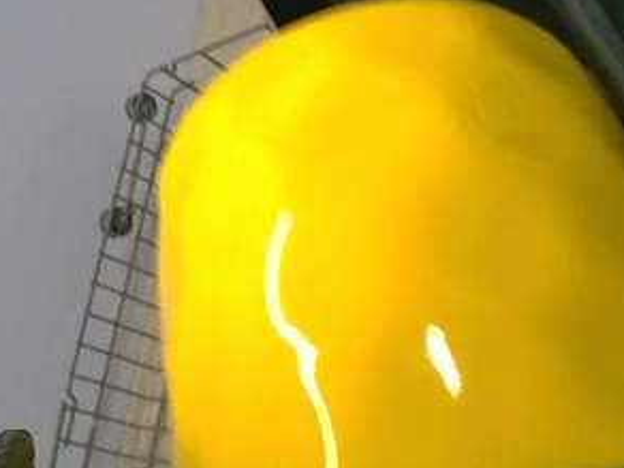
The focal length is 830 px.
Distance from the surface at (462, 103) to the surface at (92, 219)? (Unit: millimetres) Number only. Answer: 755
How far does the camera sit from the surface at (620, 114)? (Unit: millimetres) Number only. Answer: 128
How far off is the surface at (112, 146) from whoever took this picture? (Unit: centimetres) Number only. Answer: 85.9
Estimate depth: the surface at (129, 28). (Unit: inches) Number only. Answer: 35.5
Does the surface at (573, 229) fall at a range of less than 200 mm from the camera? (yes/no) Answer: Yes
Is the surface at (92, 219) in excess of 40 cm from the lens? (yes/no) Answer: Yes
